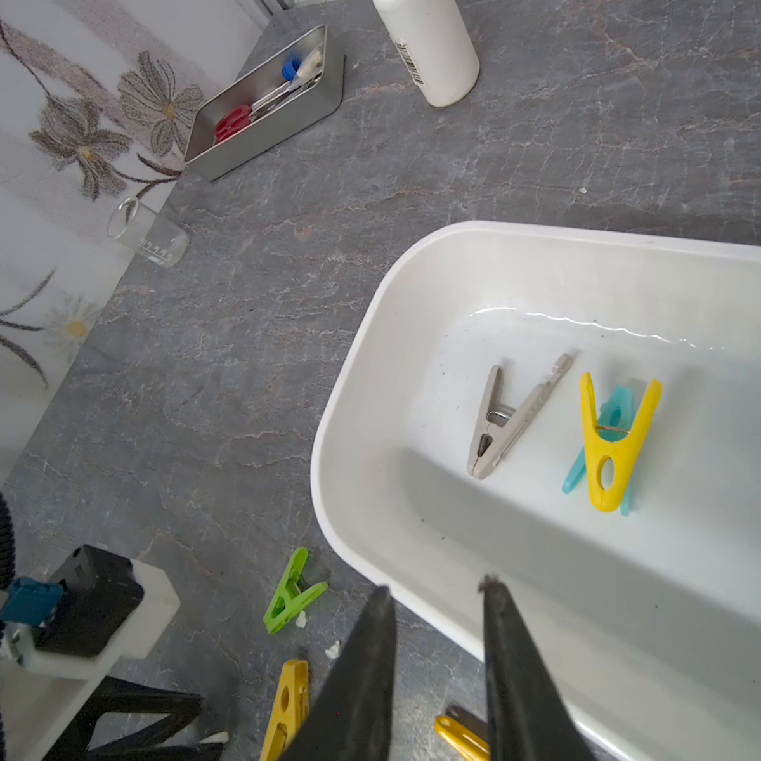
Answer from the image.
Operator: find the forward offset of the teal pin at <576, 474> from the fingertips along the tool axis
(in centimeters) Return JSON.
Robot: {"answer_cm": 10.5}
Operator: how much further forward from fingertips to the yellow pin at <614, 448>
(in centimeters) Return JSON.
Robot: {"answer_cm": 9.0}
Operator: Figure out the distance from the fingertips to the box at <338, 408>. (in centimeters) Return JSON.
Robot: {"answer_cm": 13.8}
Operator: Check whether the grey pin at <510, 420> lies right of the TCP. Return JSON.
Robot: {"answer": true}
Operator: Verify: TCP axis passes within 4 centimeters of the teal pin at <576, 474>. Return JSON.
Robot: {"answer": false}
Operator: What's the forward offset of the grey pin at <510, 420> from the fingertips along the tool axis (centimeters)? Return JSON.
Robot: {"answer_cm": 12.8}
